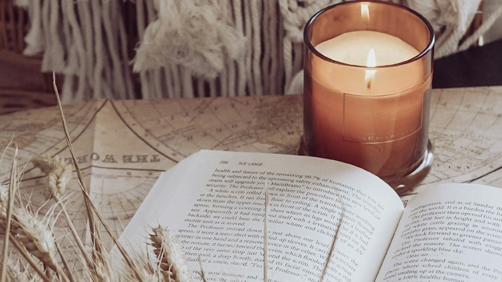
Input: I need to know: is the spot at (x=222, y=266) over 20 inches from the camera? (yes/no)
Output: Yes
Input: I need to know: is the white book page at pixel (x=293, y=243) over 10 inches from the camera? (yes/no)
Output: Yes
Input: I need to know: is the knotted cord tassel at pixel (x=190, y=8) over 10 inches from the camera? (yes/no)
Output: Yes
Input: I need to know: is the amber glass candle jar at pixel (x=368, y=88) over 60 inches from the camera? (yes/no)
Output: No
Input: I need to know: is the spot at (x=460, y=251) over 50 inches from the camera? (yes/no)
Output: No
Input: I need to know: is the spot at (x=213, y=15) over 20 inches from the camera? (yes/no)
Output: Yes
